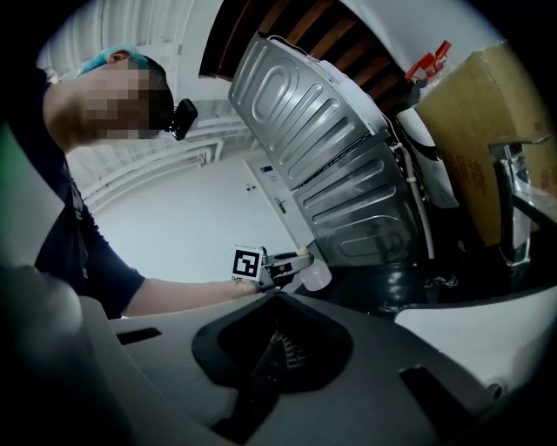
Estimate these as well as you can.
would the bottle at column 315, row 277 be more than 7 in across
Nope
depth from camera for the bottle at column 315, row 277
Roughly 0.315 m from the viewpoint.
